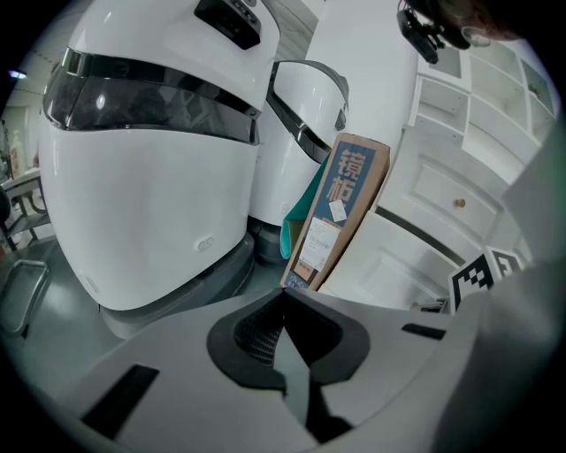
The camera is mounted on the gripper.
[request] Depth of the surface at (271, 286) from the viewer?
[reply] around 63.1 centimetres
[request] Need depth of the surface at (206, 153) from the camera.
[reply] around 20.7 centimetres
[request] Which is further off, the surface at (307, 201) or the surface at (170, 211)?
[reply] the surface at (307, 201)
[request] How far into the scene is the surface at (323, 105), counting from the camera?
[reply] around 42.7 centimetres
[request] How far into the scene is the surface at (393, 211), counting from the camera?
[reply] around 28.7 centimetres
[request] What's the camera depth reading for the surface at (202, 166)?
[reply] around 21.3 centimetres
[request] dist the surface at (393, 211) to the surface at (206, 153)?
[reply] around 44.4 centimetres
